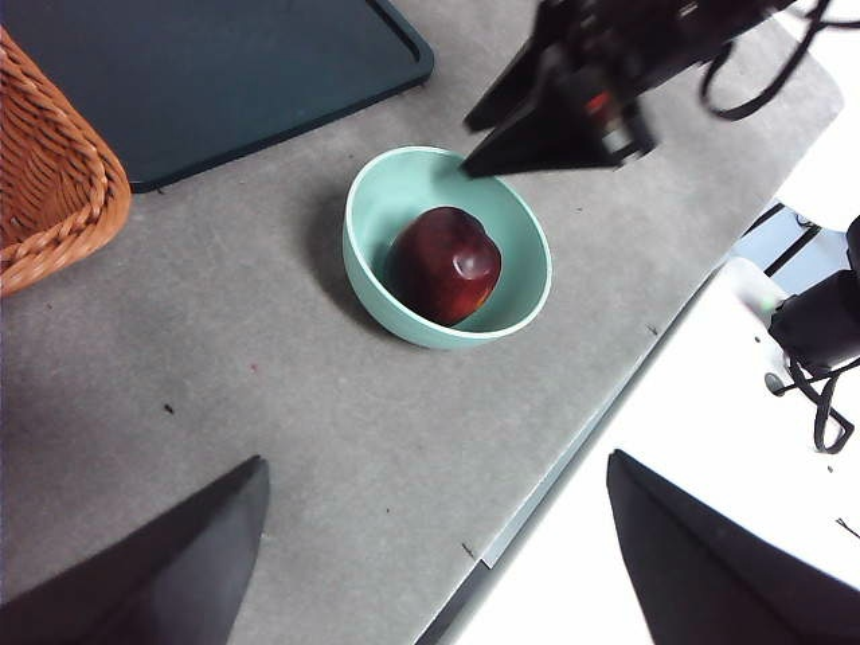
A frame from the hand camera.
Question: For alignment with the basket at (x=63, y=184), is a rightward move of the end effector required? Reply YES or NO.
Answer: NO.

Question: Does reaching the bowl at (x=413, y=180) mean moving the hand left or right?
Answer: It's left for the bowl at (x=413, y=180).

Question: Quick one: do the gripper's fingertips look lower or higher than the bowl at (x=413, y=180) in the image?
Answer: The gripper's fingertips are lower in the image.

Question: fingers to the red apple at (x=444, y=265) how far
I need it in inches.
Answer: It measures 8 in.

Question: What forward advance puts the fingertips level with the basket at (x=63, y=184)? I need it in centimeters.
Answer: The basket at (x=63, y=184) is 16 cm ahead.

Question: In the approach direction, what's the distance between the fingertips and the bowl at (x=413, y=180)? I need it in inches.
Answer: 10 in from the fingertips.

